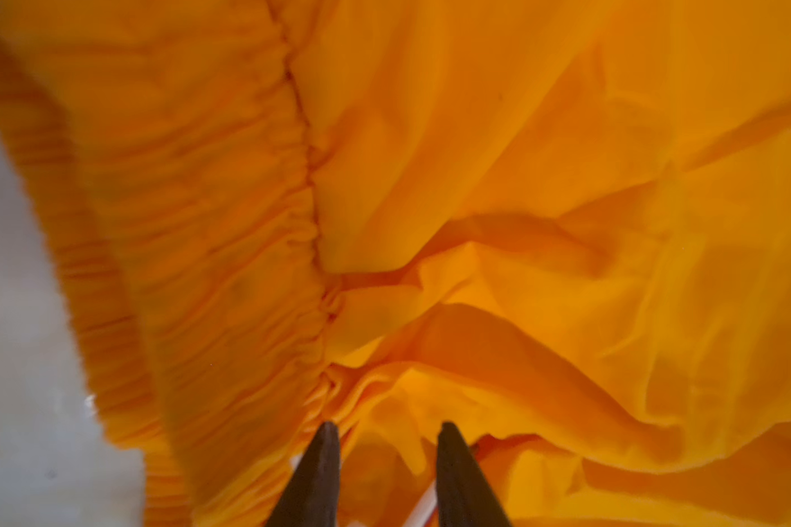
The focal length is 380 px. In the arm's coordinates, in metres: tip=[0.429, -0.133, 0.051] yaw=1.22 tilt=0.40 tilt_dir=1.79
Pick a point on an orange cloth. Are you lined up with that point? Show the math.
Orange cloth: pixel (502, 179)
Where the gripper would land: (361, 395)
Error right in the picture ~ 0.044 m
Error up in the picture ~ 0.058 m
Picture right, in the arm's axes = (cos(yaw), sin(yaw)) = (cos(1.22), sin(1.22)) = (0.344, 0.939)
Picture up, in the arm's axes = (-sin(yaw), cos(yaw)) = (-0.939, 0.344)
Move = error right * picture right + error up * picture up = 0.044 * (0.344, 0.939) + 0.058 * (-0.939, 0.344) = (-0.039, 0.061) m
New position = tip + move = (0.429, -0.133) + (-0.039, 0.061) = (0.390, -0.072) m
Distance to move = sqrt((-0.039)**2 + 0.061**2) = 0.072 m
Lined up (within 0.02 m)? 0.072 >= 0.02, so no
